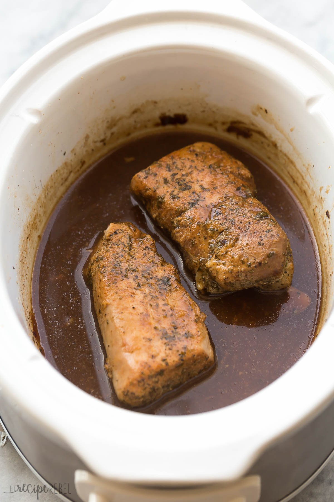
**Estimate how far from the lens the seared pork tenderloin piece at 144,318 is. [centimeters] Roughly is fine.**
45 cm

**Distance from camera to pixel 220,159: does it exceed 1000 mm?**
no

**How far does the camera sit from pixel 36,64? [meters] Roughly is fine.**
0.49 m

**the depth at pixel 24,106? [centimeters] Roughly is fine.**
48 cm

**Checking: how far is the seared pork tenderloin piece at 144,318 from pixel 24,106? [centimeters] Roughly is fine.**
18 cm

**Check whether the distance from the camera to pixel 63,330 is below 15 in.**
no

